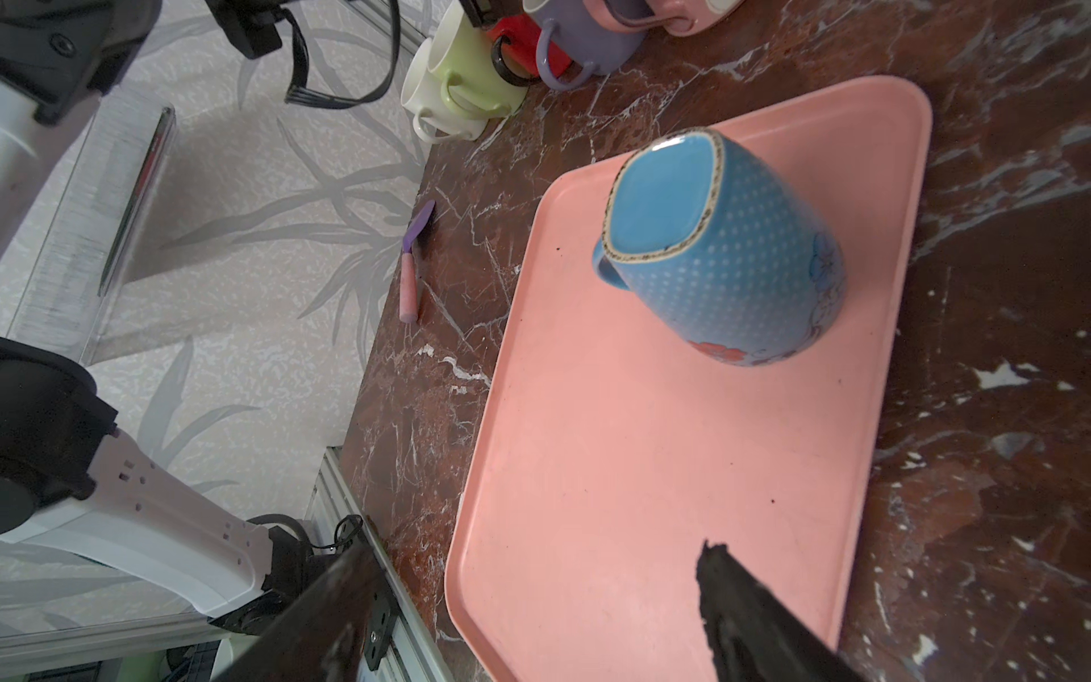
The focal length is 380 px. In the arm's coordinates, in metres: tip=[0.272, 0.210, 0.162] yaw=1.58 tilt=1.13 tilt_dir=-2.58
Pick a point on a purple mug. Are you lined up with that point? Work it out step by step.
Purple mug: at (600, 48)
Where the gripper would land if it went straight down: (755, 542)
Gap right in the image ≈ -0.032 m
Gap up in the image ≈ 0.360 m
Image right, in the arm's axes = (cos(yaw), sin(yaw)) = (cos(1.58), sin(1.58)) = (-0.009, 1.000)
Image up, in the arm's axes = (-sin(yaw), cos(yaw)) = (-1.000, -0.009)
Move = gap right * image right + gap up * image up = -0.032 * (-0.009, 1.000) + 0.360 * (-1.000, -0.009) = (-0.360, -0.035) m
Target = tip + move = (0.272, 0.210) + (-0.360, -0.035) = (-0.088, 0.175) m
Distance to move = sqrt((-0.360)^2 + (-0.035)^2) = 0.362 m
Lined up (within 0.02 m)? 0.362 >= 0.02, so no
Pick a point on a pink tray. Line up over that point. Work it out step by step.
Pink tray: at (642, 450)
Where the gripper would land if it went straight down: (755, 542)
Gap right in the image ≈ -0.057 m
Gap up in the image ≈ 0.048 m
Image right, in the arm's axes = (cos(yaw), sin(yaw)) = (cos(1.58), sin(1.58)) = (-0.009, 1.000)
Image up, in the arm's axes = (-sin(yaw), cos(yaw)) = (-1.000, -0.009)
Move = gap right * image right + gap up * image up = -0.057 * (-0.009, 1.000) + 0.048 * (-1.000, -0.009) = (-0.047, -0.057) m
Target = tip + move = (0.272, 0.210) + (-0.047, -0.057) = (0.225, 0.153) m
Distance to move = sqrt((-0.047)^2 + (-0.057)^2) = 0.074 m
Lined up before the move (within 0.02 m)? 0.074 >= 0.02, so no
